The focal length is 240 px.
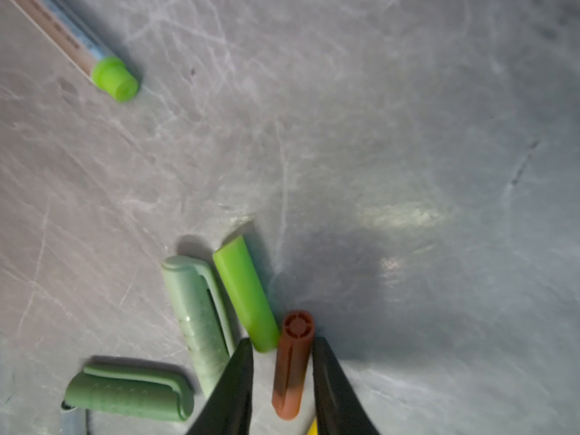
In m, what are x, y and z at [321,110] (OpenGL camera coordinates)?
(0.010, 0.031, -0.075)

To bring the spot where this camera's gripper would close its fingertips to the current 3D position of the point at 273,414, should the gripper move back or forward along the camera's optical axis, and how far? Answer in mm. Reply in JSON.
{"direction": "forward", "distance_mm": 18}

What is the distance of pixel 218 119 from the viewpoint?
0.261 feet

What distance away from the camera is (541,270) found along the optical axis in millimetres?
82

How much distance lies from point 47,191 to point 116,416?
0.113m

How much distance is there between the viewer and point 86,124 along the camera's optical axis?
8.5cm

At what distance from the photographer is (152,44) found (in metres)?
0.075

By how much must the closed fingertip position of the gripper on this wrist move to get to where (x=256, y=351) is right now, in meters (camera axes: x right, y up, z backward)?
(-0.012, -0.005, -0.009)

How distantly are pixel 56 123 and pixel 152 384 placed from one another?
0.354 ft

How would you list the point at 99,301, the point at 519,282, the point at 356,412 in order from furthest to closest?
the point at 99,301 > the point at 519,282 > the point at 356,412

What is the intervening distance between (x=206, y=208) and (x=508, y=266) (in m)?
0.105

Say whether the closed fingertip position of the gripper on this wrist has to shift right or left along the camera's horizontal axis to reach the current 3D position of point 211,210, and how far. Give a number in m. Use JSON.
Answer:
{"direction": "left", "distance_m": 0.027}

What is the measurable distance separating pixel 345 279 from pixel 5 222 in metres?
0.144

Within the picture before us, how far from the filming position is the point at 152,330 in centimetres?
10.8

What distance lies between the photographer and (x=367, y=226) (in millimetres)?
84

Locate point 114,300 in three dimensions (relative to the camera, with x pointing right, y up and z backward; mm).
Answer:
(-78, -34, -106)

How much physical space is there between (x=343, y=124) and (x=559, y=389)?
0.394 feet

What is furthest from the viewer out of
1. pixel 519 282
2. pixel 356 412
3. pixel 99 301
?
pixel 99 301

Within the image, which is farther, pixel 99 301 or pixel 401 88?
pixel 99 301

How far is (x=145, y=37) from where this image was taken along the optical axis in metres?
0.075

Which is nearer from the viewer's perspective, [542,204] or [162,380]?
[542,204]

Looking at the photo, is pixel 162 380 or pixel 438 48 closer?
pixel 438 48

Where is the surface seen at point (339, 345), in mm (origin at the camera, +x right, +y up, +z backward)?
(20, -48, -100)

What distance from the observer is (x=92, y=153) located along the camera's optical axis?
8.8 centimetres

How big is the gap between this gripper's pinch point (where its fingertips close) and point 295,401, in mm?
22

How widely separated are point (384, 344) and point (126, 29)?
137 mm

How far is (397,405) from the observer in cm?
10.5
